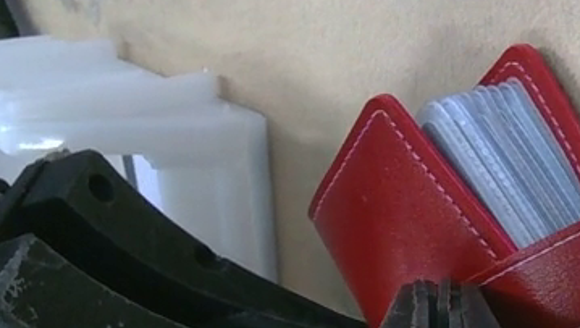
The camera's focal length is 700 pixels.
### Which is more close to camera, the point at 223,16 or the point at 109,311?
point at 109,311

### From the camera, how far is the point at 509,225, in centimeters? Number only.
14.2

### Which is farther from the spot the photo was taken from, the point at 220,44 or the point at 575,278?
point at 220,44

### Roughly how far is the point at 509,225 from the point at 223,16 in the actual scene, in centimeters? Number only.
15.6

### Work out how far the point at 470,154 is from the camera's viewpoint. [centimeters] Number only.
14.6

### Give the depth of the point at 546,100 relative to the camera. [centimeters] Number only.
14.3

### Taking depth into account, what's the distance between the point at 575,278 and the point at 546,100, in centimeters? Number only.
3.8

